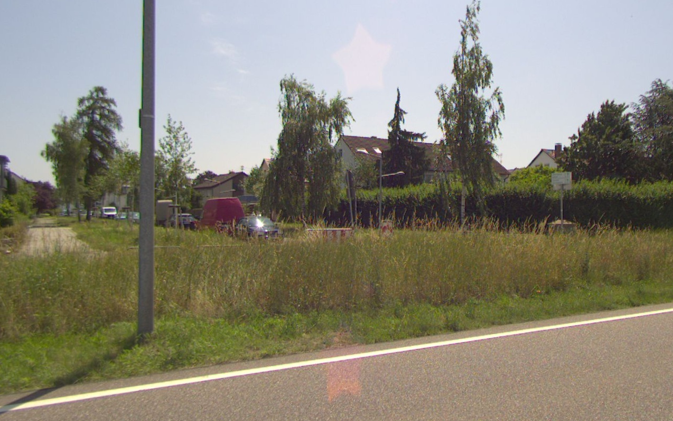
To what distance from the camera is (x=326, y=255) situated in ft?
25.9

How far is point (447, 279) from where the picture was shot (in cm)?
829

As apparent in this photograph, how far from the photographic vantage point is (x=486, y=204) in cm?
3141

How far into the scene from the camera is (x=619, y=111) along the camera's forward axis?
41.1 m

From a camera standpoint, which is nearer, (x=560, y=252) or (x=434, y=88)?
(x=560, y=252)

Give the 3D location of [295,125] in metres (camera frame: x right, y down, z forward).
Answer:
(-3.02, -6.09, 38.93)

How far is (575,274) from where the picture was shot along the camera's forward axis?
30.5 ft

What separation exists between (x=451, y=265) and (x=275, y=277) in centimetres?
288

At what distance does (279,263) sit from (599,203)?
27.4 meters

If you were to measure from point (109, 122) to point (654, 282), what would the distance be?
67.3 metres

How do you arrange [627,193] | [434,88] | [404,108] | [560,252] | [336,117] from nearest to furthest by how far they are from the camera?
[560,252] < [434,88] < [627,193] < [336,117] < [404,108]

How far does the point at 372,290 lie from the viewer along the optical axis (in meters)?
7.42

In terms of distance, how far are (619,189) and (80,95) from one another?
193 ft

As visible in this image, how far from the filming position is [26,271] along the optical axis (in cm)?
622

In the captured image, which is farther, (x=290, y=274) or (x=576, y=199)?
(x=576, y=199)

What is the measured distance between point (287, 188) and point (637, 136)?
28001 mm

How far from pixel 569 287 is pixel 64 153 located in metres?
53.5

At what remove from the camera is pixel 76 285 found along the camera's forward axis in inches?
251

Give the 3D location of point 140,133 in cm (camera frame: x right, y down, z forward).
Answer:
(-198, -76, 545)

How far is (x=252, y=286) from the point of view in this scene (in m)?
7.14

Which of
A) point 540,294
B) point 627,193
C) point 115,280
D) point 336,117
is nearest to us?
point 115,280

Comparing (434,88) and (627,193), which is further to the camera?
(627,193)

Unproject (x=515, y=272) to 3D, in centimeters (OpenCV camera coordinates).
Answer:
(304, 100, 864)
